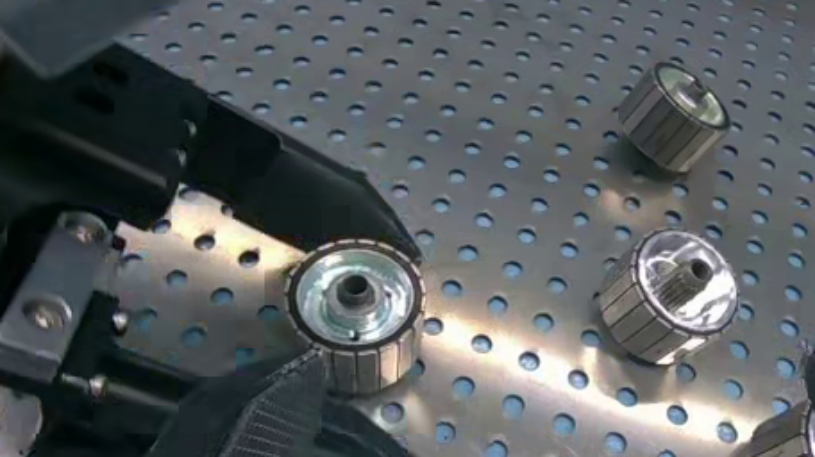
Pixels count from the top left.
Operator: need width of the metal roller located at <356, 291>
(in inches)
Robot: About 1.4 in, judging by the image.
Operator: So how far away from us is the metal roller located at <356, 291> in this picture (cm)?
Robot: It's roughly 19.6 cm from the lens.
